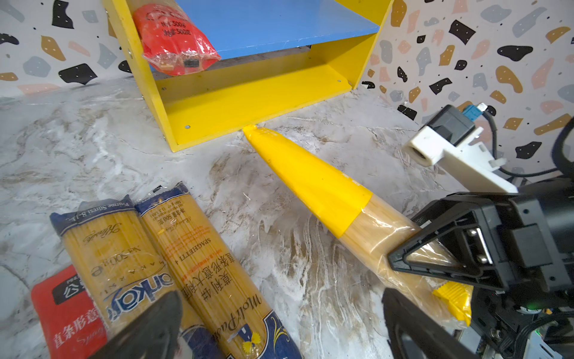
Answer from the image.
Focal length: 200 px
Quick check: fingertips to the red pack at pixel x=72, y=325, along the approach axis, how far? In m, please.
Approx. 0.058 m.
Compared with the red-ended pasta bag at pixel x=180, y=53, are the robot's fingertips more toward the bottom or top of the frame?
Bottom.
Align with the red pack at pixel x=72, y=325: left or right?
Left.
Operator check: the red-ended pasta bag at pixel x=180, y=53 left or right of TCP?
Left.
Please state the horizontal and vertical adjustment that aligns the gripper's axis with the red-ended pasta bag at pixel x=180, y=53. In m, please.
0.108 m to the left, 0.114 m up.
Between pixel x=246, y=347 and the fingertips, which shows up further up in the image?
The fingertips.
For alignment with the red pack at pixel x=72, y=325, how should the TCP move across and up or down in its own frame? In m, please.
0.200 m to the left, 0.106 m down.
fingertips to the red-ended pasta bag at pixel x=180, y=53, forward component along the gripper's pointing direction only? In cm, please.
Approx. 19.6 cm.
